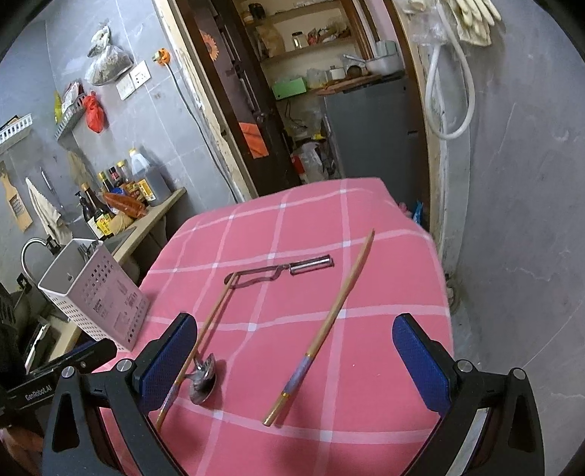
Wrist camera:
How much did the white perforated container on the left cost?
I can't tell what the container cost from a photo.
What's the camera's distance to the holder near (98, 292)?
23.4 cm
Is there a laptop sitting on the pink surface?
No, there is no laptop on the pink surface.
As seen in the photo, which lies farther from the camera: the point near (279, 272) or the spot at pixel (401, 176)?
the spot at pixel (401, 176)
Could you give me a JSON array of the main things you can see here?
["pink table with a grid pattern", "long wooden-handled utensils", "small dark-handled utensil", "black scoop-like utensil", "white perforated container", "bottles", "dark door", "shelves", "white hose", "gloves", "wall outlet", "black gripper fingers"]
